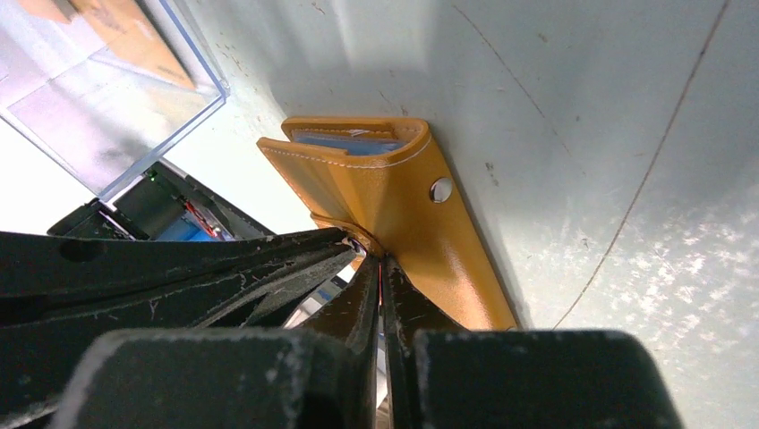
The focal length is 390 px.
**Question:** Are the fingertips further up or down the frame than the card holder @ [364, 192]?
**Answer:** down

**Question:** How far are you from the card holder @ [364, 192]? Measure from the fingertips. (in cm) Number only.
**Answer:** 4.8

